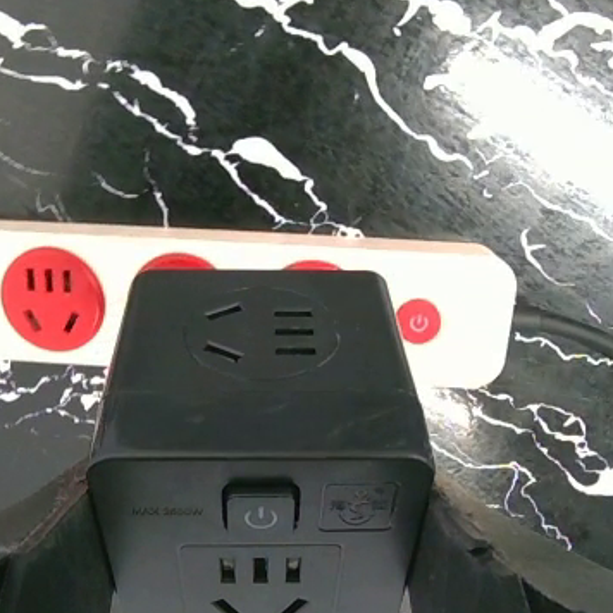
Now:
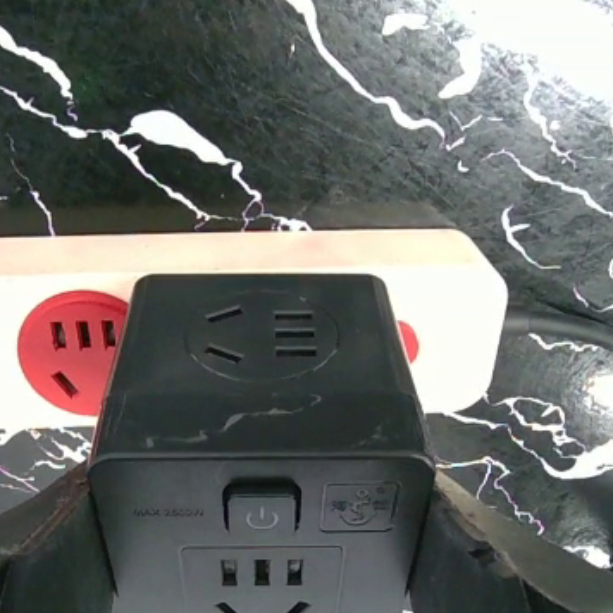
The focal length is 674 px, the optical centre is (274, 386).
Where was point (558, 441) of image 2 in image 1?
[581, 454]
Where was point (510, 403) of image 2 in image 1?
[534, 409]
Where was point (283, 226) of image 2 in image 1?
[341, 232]
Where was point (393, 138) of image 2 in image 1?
[431, 167]
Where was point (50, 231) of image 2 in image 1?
[164, 223]
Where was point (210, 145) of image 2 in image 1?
[291, 165]
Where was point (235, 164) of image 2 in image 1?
[308, 181]
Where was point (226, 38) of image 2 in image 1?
[308, 88]
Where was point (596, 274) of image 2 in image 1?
[606, 293]
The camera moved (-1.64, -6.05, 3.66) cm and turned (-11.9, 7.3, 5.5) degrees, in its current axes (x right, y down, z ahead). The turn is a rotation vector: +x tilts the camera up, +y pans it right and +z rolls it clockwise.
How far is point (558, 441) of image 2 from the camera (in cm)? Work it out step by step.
In image 1: (581, 454)
Lens distortion: small
Without the rotation = (581, 454) rotated by (11.9, -7.3, -5.5) degrees = (482, 289)
Parallax in y = 289 - 441 = -152 px
Pixels from centre = 289 - 386 = -97 px
Depth = (focal length · move down - pixels from centre · move ahead) / parallax = (674 · (-6.05) - (-97) · 3.66) / (-152) = (-4077.7 - (-355.02)) / (-152) = -3722.68 / (-152) = 24.5 cm
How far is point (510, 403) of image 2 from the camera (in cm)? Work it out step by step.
In image 1: (534, 409)
Lens distortion: small
Without the rotation = (534, 409) rotated by (11.9, -7.3, -5.5) degrees = (437, 249)
Parallax in y = 249 - 403 = -154 px
Pixels from centre = 249 - 386 = -137 px
Depth = (focal length · move down - pixels from centre · move ahead) / parallax = (674 · (-6.05) - (-137) · 3.66) / (-154) = (-4077.7 - (-501.42)) / (-154) = -3576.28 / (-154) = 23.2 cm
